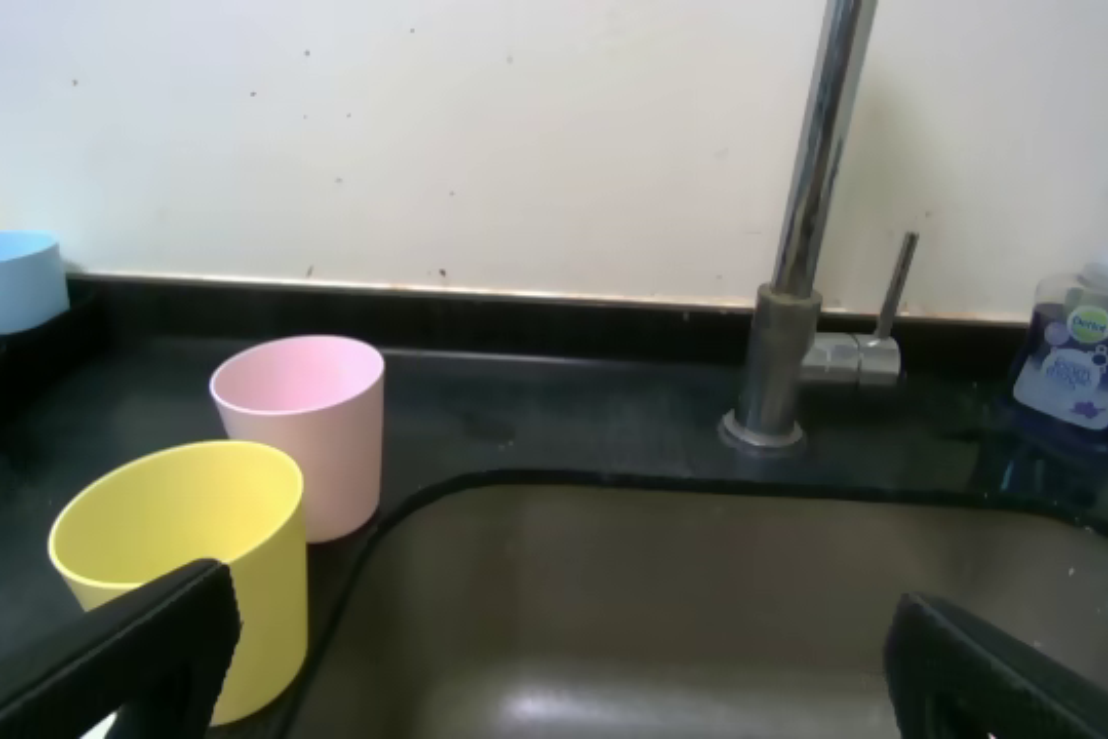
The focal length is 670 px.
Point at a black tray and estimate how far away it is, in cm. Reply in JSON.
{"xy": [11, 366], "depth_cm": 39.9}
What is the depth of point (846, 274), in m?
0.473
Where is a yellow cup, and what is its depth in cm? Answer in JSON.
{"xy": [202, 501], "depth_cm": 25.5}
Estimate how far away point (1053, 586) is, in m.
0.358
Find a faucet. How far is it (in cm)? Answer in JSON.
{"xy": [795, 358], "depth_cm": 37.5}
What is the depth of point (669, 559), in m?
0.365
